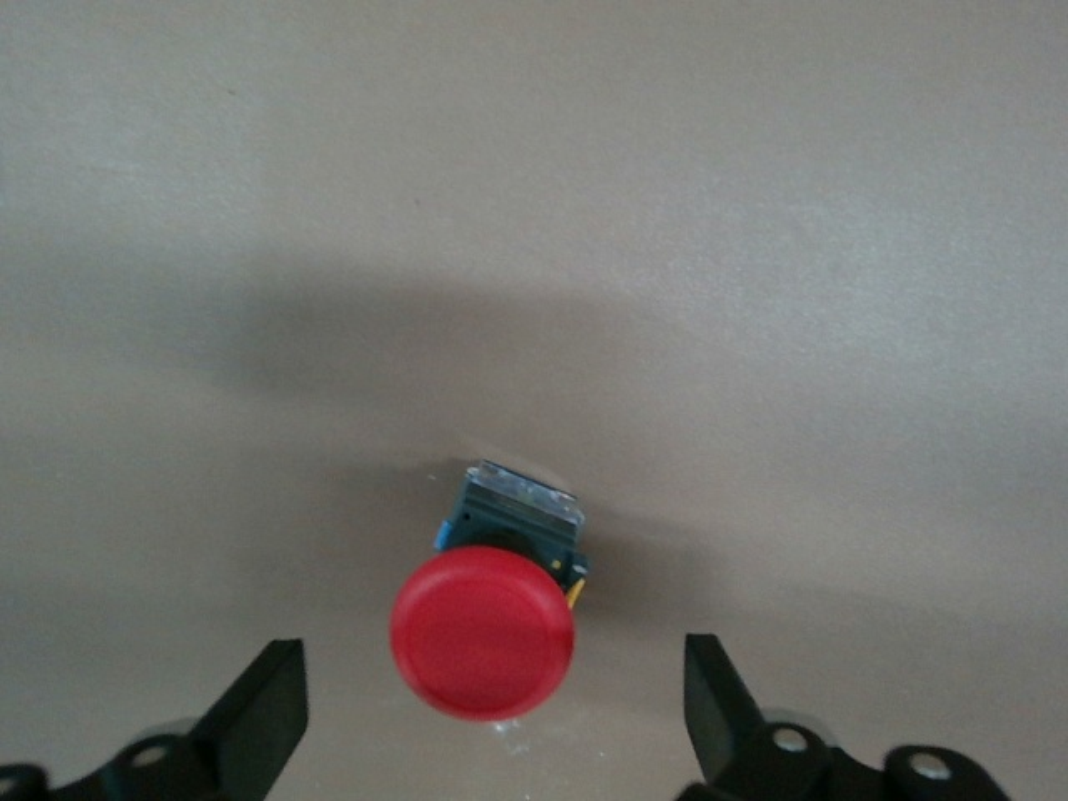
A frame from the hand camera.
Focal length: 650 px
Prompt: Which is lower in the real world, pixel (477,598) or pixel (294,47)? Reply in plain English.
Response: Pixel (294,47) is lower.

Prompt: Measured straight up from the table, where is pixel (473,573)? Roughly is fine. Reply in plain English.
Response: Its height is 7cm.

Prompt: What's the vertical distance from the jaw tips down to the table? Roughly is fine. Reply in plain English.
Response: The drop is 5cm.

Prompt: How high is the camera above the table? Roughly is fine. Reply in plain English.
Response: The camera is at 20cm.

